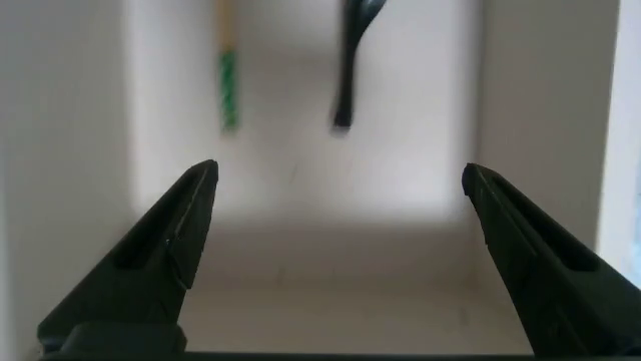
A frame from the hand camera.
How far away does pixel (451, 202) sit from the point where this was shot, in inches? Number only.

12.3

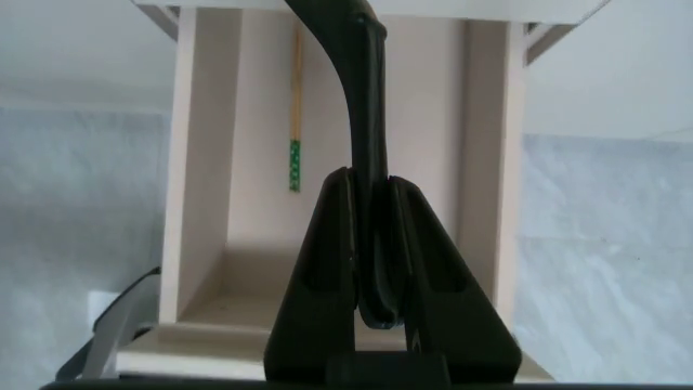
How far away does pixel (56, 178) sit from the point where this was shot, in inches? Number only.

35.2

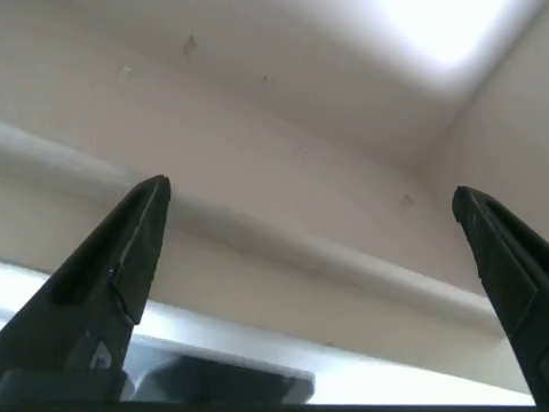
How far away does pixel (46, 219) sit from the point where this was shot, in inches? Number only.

4.5

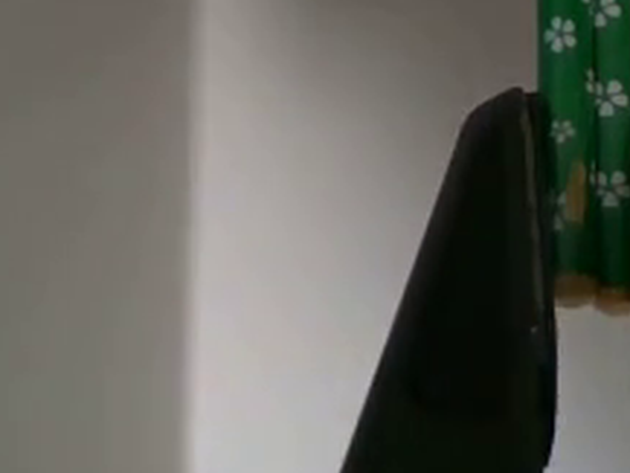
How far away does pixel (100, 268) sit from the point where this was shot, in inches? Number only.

7.4

